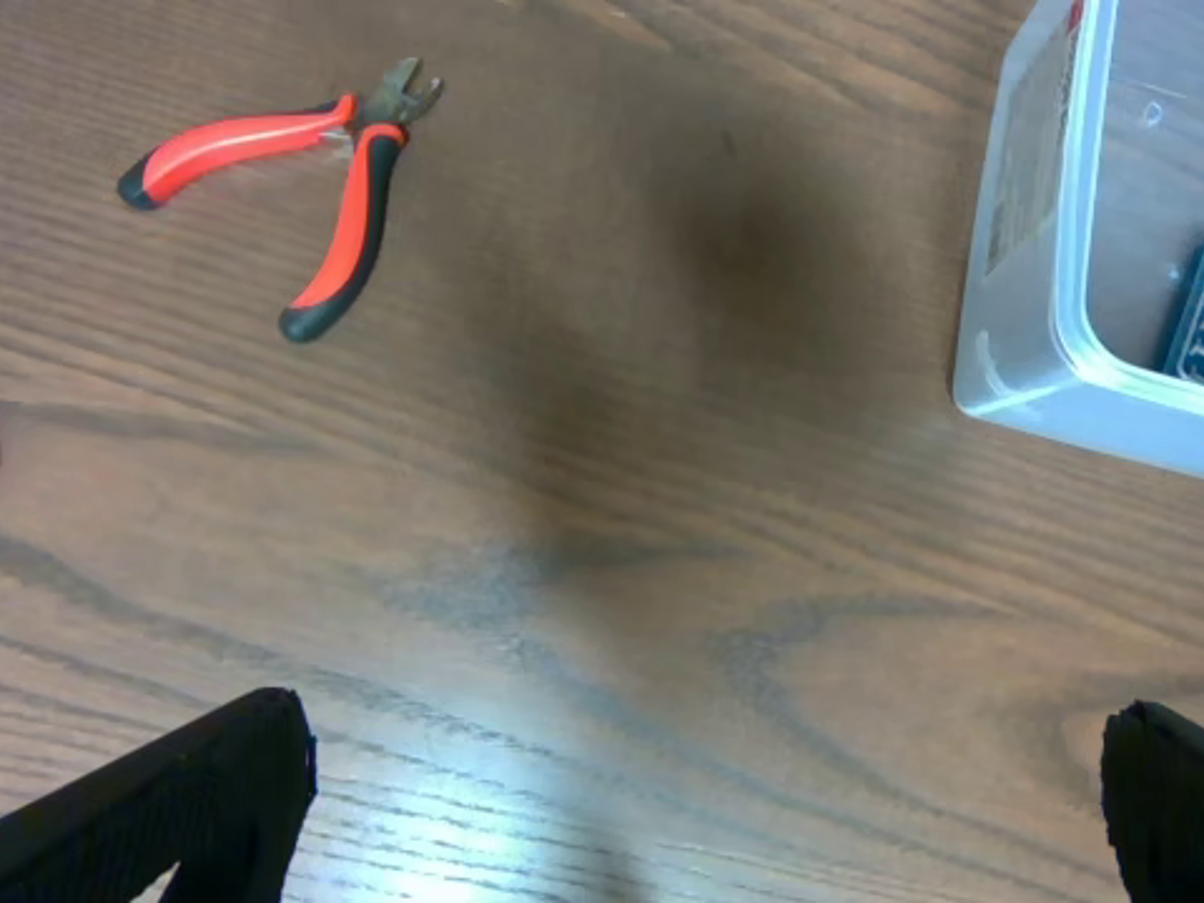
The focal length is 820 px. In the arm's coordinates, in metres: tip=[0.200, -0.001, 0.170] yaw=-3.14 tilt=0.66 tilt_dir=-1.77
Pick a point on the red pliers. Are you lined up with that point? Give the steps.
Red pliers: pixel (229, 141)
Going straight down, the gripper lands at: (623, 653)
Offset right in the image ≈ -0.139 m
Offset up in the image ≈ 0.168 m
Image right, in the arm's axes = (cos(yaw), sin(yaw)) = (cos(-3.14), sin(-3.14)) = (-1.000, -0.002)
Image up, in the arm's axes = (-sin(yaw), cos(yaw)) = (0.002, -1.000)
Move = offset right * image right + offset up * image up = -0.139 * (-1.000, -0.002) + 0.168 * (0.002, -1.000) = (0.139, -0.168) m
New position = tip + move = (0.200, -0.001) + (0.139, -0.168) = (0.339, -0.169) m
Length of the move = sqrt(0.139^2 + (-0.168)^2) = 0.218 m
Lined up (within 0.02 m)? 0.218 >= 0.02, so no
